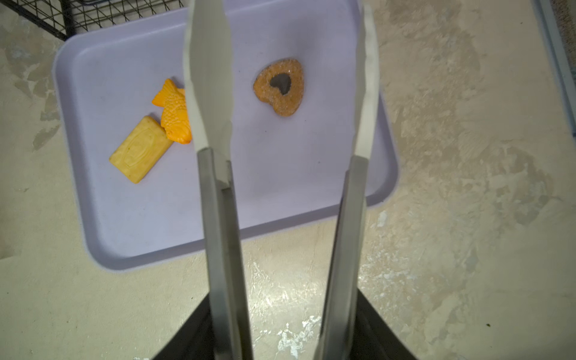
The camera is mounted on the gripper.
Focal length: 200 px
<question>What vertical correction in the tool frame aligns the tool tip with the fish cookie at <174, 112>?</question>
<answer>up 5 cm</answer>
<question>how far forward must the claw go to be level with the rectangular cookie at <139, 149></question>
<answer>about 13 cm</answer>
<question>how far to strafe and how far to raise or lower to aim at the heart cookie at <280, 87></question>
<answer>left 1 cm, up 7 cm</answer>
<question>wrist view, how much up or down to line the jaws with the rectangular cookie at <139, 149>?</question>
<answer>up 2 cm</answer>
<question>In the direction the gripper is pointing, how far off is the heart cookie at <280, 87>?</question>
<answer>about 16 cm</answer>
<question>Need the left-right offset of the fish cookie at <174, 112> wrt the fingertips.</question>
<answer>left 11 cm</answer>
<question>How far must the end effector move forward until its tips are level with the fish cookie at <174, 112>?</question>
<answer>about 14 cm</answer>
